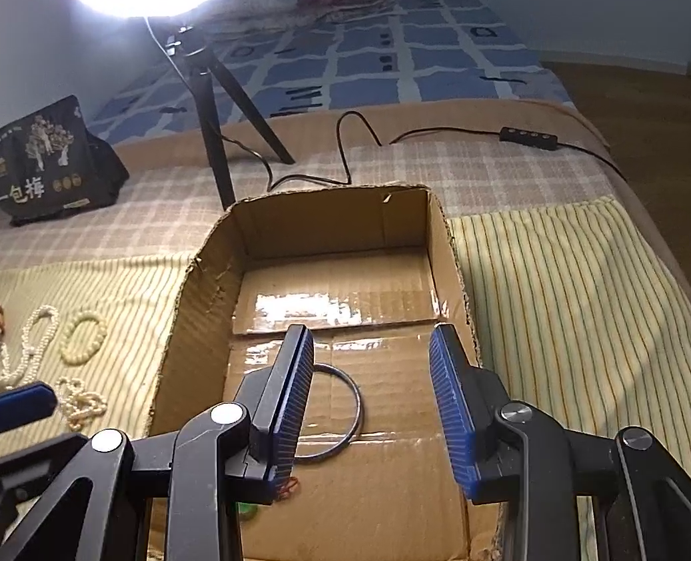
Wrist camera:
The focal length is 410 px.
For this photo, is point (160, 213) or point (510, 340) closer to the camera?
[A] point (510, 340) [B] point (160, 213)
[A]
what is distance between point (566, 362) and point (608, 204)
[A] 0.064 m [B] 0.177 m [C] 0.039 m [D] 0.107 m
[B]
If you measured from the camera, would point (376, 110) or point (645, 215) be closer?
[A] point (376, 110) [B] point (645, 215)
[B]
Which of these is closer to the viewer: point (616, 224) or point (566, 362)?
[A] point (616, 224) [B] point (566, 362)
[B]
